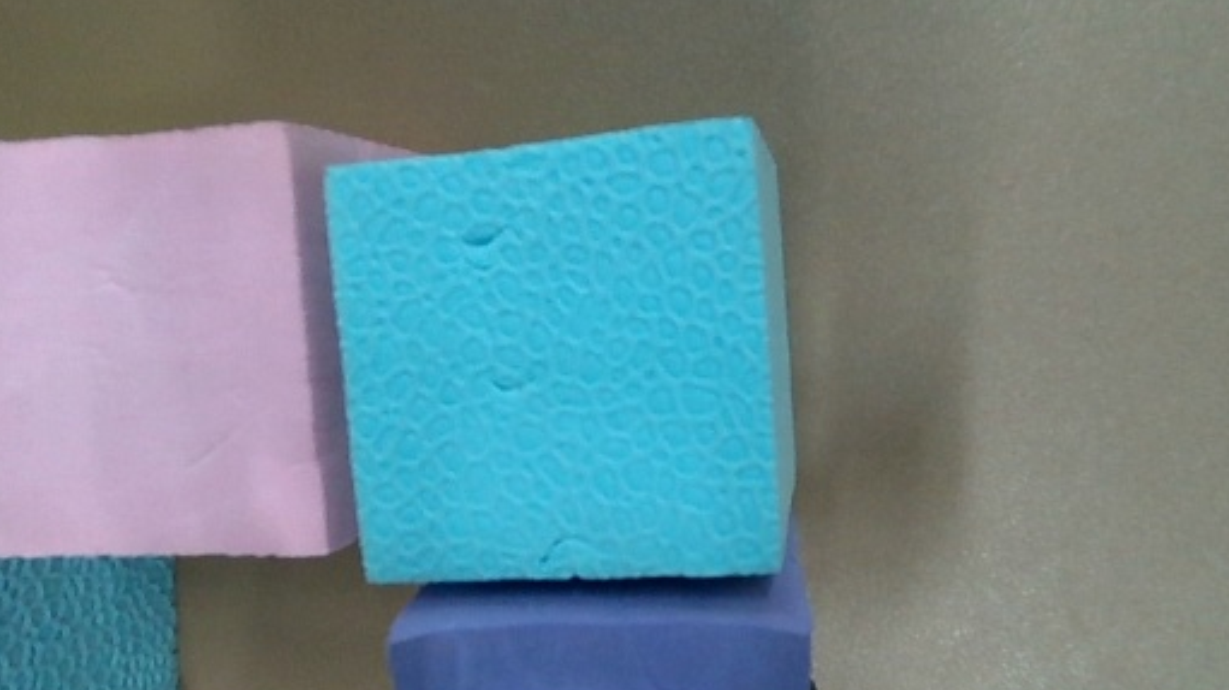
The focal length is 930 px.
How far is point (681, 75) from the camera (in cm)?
17.7
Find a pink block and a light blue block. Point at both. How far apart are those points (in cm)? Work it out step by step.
Pink block: pixel (138, 292), depth ≈ 13.3 cm
Light blue block: pixel (566, 313), depth ≈ 12.2 cm
Gap across the image ≈ 6.3 cm
Depth gap = 13.3 - 12.2 = 1.1 cm
Distance = √(gap across the image² + depth gap²) = √(6.3² + 1.1²) = 6.4 cm
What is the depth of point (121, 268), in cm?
13.3
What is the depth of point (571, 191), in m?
0.120
